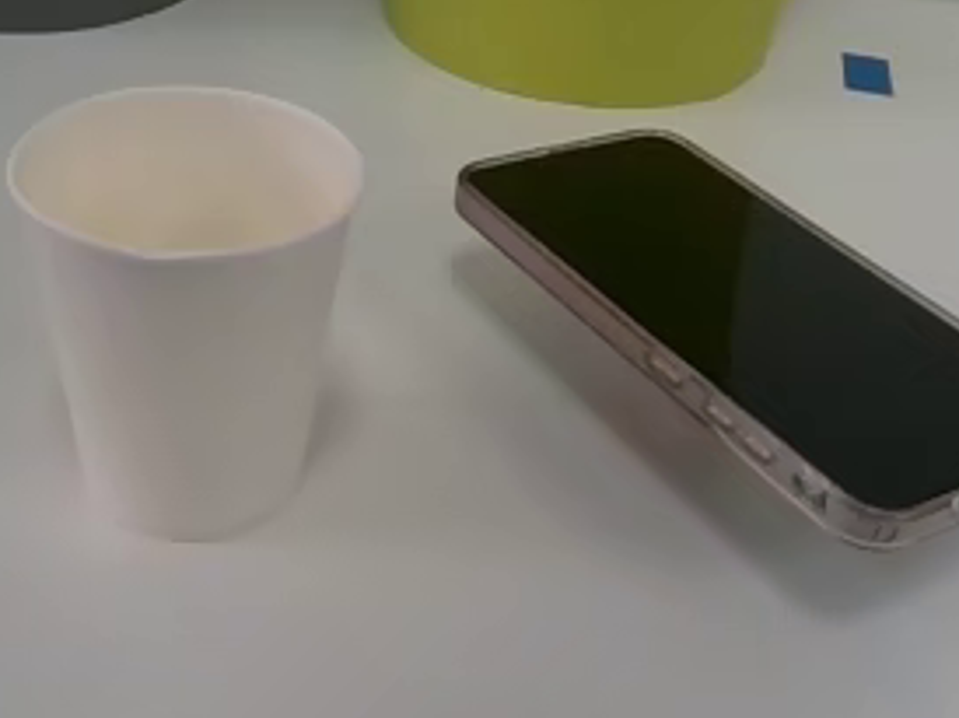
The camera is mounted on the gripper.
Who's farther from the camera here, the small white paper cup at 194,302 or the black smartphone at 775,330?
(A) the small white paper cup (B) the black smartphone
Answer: B
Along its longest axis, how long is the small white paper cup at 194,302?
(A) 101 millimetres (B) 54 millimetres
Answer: A
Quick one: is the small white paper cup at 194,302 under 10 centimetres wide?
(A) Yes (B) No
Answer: A
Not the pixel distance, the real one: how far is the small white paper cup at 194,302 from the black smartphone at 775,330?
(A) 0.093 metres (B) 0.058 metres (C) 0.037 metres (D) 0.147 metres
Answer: D
